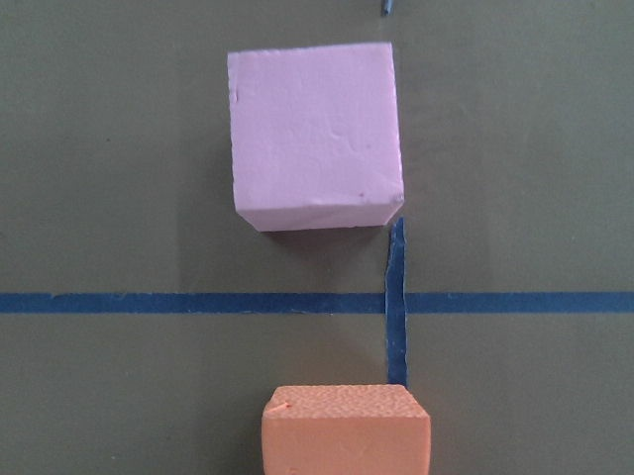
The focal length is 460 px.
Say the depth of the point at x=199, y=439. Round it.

Roughly 0.21 m.

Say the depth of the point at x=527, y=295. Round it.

Roughly 0.22 m.

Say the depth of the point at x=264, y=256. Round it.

Roughly 0.22 m.

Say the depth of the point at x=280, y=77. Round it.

Roughly 0.17 m.

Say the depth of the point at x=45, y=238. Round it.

Roughly 0.23 m.

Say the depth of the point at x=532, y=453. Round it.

Roughly 0.21 m.

